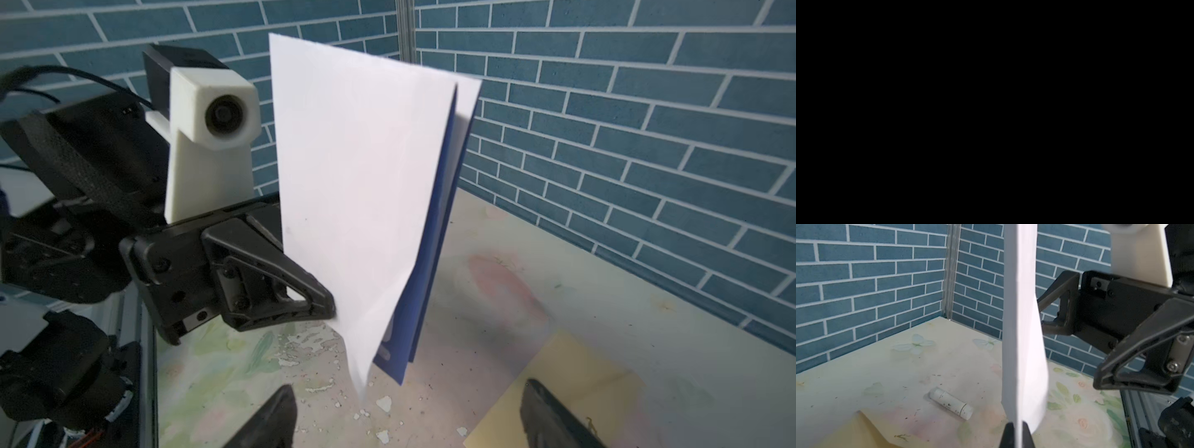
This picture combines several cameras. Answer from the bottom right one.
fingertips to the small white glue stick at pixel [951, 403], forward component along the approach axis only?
0.239 m
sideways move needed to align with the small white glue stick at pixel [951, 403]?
left by 0.129 m
